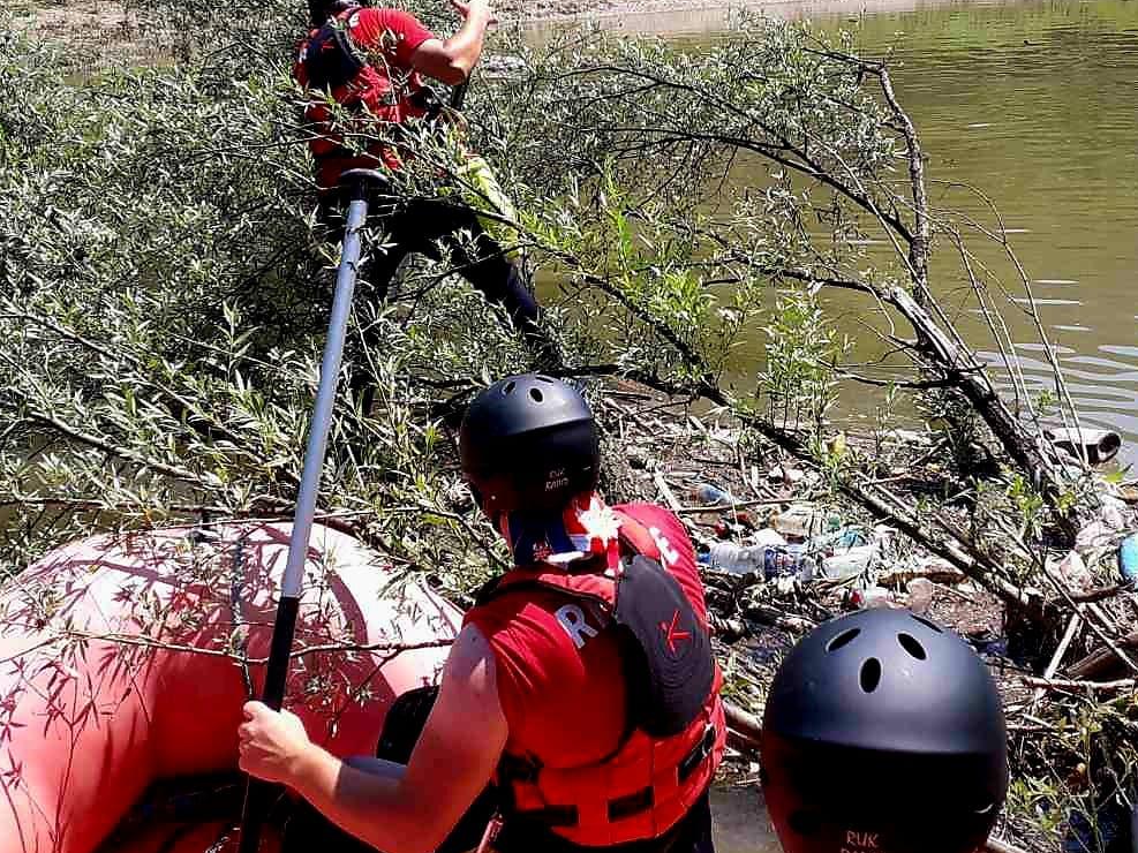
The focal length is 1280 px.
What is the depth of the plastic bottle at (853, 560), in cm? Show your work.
Edge pixels: (820, 574), (879, 554)
True size ≈ 26.4 cm
Size in the image = √((879 − 820)² + (574 − 554)²) = 62 px
Depth = focal length × true size / size in the image = 1280 × 26.4 / 62 = 545.0 cm
